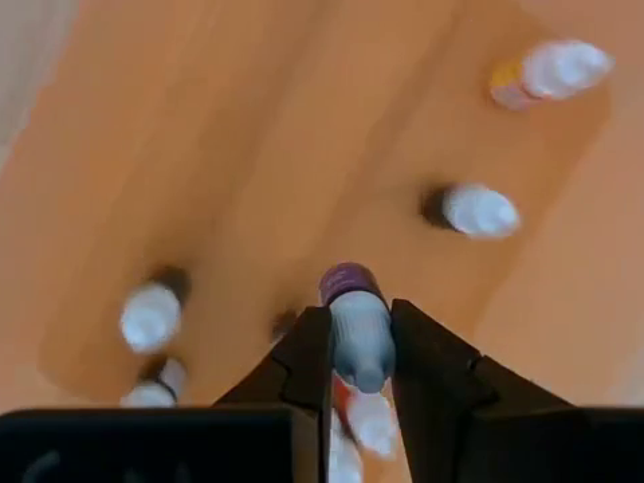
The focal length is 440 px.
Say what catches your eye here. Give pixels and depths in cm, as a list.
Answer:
- purple food coloring bottle [352,285]: 10.6 cm
- tray [230,285]: 17.4 cm

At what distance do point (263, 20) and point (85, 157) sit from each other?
83 millimetres

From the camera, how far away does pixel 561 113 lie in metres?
0.180

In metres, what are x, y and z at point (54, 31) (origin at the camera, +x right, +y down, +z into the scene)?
(-0.093, -0.073, 0.149)

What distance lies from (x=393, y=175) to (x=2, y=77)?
14.7 cm

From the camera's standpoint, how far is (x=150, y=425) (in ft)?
0.112

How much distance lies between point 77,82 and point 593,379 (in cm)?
25.7

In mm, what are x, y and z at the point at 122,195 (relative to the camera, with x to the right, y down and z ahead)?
(-75, -17, 162)

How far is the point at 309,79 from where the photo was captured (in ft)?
0.538

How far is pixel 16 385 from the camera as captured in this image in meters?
0.169

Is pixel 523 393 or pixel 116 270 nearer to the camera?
pixel 523 393

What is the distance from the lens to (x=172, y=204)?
165mm

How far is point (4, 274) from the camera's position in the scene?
6.35 inches

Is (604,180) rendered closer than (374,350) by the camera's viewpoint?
No

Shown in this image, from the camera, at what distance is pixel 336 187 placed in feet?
0.567

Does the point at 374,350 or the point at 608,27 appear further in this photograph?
the point at 608,27

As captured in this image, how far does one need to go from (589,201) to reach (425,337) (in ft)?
0.492

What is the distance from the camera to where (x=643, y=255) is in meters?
0.199
